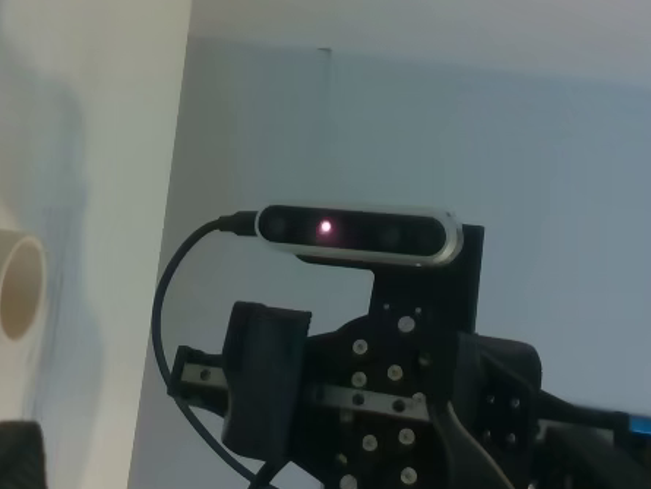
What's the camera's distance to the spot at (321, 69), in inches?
about 38.4 inches
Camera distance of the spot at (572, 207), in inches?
about 38.3 inches
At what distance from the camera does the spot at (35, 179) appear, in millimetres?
about 497 millimetres
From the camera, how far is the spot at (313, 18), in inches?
about 35.1 inches
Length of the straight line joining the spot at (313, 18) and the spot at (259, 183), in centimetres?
about 18.9 centimetres
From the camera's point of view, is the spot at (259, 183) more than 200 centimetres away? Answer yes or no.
no
